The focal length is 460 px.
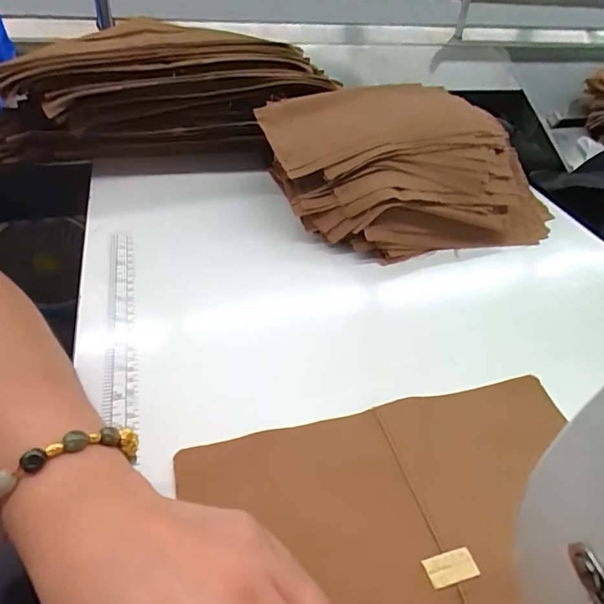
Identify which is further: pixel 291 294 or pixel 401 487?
pixel 291 294

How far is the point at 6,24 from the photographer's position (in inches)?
29.17

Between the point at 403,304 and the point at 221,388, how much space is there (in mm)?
220

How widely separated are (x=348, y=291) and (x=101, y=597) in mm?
339

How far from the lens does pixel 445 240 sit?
18.36 inches

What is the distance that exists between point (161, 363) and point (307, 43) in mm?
704

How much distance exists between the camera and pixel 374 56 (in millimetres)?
937

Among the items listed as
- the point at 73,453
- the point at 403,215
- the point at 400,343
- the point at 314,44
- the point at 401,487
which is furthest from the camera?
the point at 314,44

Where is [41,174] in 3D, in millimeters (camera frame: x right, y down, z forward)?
(-312, -153, 551)

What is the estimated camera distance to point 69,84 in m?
0.459

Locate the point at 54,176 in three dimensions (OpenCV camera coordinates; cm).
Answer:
(-30.0, -15.2, 55.7)

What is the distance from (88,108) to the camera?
473 millimetres

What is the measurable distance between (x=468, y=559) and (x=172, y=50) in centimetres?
52.7

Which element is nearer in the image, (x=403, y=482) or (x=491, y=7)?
(x=403, y=482)

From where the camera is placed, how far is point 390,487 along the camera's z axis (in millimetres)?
261

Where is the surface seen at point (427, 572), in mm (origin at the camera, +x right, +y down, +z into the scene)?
(65, 141, 239)

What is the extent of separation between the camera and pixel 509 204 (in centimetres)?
48.7

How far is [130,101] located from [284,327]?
0.290 meters

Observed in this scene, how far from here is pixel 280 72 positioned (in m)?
0.543

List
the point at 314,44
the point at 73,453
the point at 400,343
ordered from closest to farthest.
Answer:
the point at 73,453
the point at 400,343
the point at 314,44

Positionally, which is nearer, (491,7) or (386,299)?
(386,299)

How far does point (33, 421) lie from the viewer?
0.225 m

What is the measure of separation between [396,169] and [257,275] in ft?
0.568
